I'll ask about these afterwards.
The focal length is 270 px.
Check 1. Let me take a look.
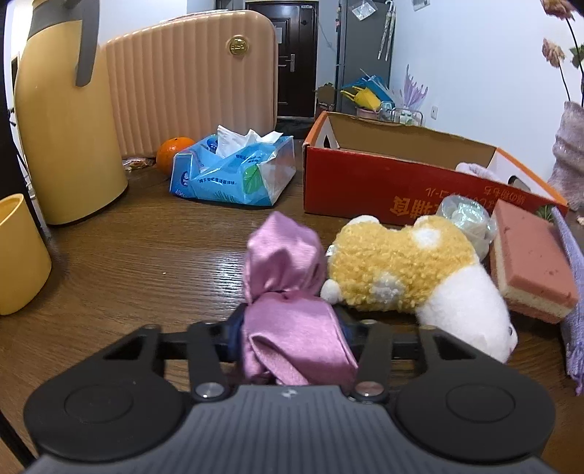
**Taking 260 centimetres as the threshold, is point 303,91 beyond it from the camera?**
Yes.

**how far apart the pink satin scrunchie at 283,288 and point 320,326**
3.5 centimetres.

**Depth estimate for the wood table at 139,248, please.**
22.5 centimetres.

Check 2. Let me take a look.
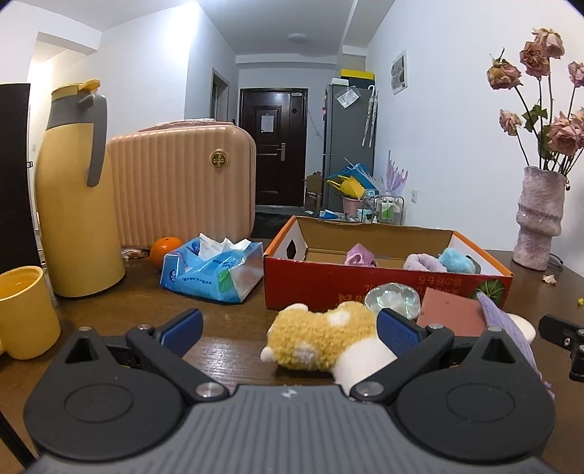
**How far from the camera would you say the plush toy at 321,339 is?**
21.2 centimetres.

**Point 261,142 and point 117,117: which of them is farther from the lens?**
Point 261,142.

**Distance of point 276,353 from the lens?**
21.6 centimetres.

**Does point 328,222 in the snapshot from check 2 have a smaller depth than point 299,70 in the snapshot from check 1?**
Yes.

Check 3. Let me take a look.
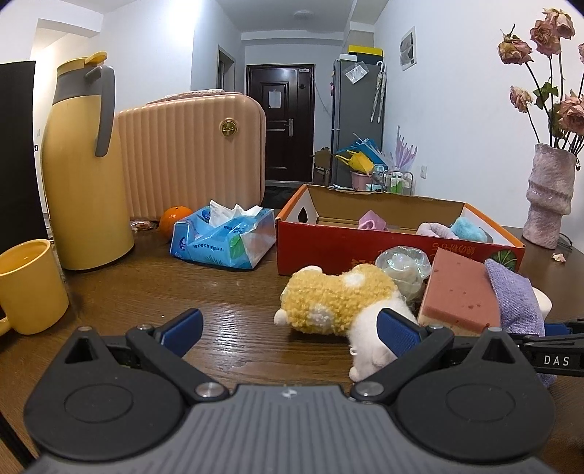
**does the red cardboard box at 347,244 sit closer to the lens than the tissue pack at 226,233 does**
Yes.

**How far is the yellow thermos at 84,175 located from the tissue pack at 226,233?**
21.6 centimetres.

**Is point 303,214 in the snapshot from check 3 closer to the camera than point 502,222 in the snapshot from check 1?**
No.

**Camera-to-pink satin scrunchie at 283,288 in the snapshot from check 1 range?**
13.4 centimetres.

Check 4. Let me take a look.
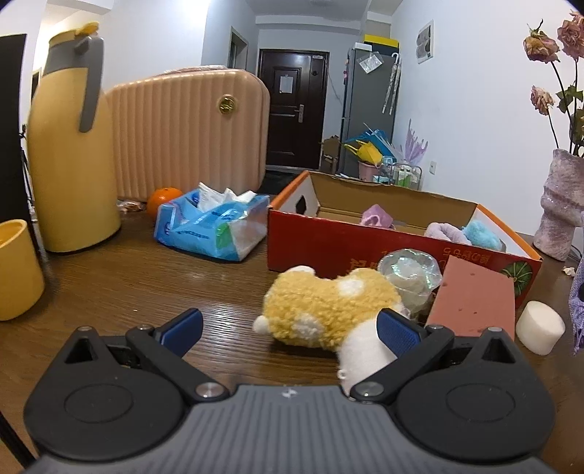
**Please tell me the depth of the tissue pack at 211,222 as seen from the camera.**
30.7 centimetres.

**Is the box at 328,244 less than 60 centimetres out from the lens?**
Yes.

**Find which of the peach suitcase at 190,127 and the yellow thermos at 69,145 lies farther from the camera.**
The peach suitcase.

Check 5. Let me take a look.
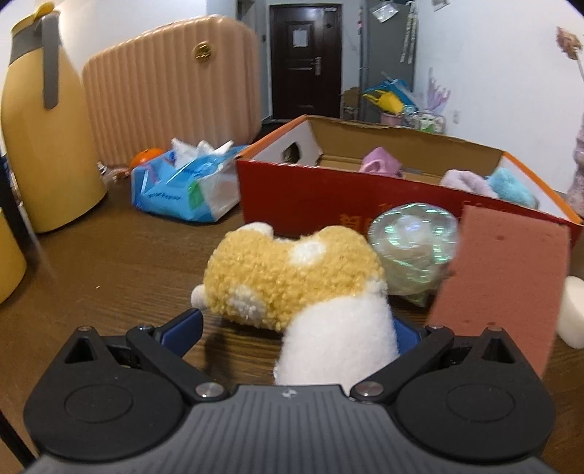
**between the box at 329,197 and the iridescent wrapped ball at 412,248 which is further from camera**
The box.

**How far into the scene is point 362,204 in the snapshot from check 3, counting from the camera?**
50.2 centimetres.

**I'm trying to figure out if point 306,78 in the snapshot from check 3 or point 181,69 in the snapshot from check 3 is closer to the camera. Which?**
Point 181,69 in the snapshot from check 3.

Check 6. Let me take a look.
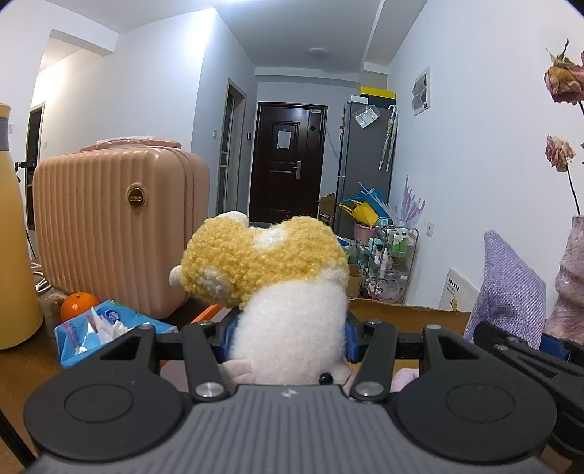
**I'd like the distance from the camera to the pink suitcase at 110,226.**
29.5 centimetres.

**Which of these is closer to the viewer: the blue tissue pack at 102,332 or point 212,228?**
Point 212,228.

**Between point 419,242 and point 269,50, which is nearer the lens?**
Point 419,242.

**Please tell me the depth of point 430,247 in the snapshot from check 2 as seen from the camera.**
49.1 centimetres.

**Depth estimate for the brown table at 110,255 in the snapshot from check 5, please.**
22.5 centimetres.

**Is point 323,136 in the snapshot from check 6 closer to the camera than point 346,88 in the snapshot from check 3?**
No.

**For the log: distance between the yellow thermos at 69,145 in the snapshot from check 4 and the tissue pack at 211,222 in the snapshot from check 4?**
21.5 centimetres.

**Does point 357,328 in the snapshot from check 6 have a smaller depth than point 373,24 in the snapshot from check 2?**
Yes.

